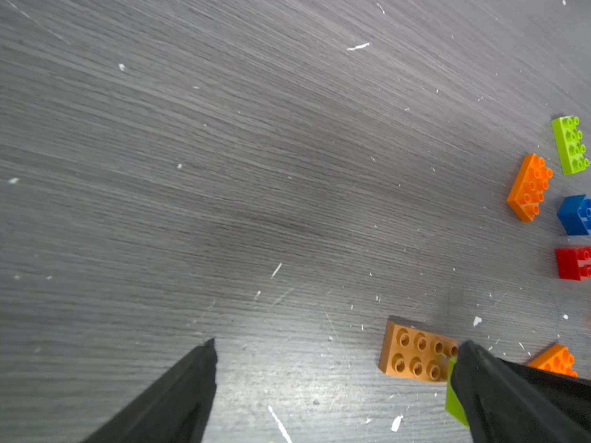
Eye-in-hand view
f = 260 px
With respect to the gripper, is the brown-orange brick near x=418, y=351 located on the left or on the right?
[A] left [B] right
B
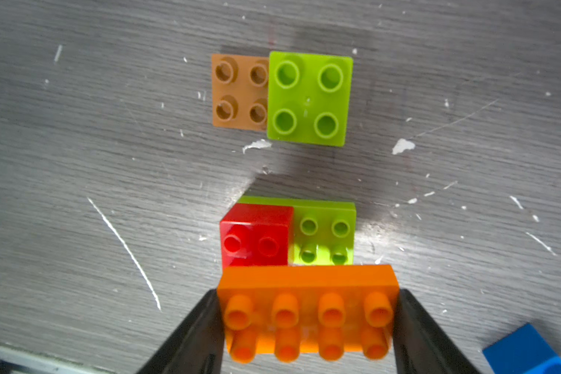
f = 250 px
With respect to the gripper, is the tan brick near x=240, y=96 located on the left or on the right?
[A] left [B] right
A
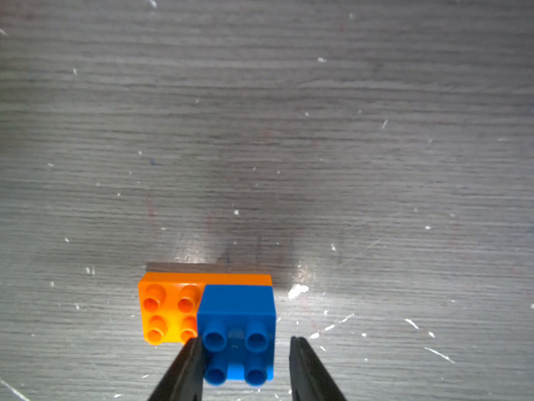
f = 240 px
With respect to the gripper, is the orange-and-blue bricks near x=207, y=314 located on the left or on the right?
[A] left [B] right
A
